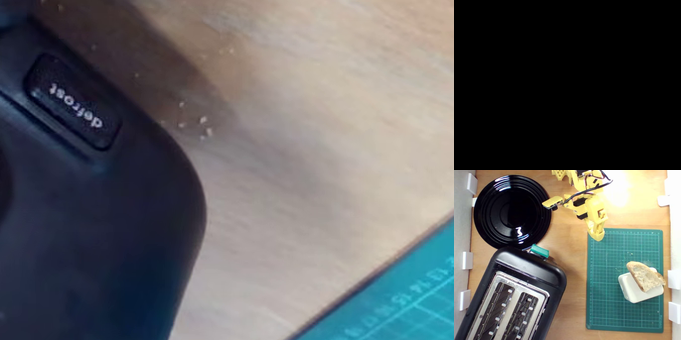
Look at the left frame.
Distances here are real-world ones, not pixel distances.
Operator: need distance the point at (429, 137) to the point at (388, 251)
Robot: 7.5 centimetres
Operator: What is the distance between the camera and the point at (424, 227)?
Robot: 31.0 centimetres
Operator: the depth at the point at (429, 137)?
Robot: 27.3 centimetres
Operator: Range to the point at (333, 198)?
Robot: 31.3 centimetres
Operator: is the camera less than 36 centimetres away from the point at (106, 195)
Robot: Yes
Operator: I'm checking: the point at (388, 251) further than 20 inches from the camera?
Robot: No
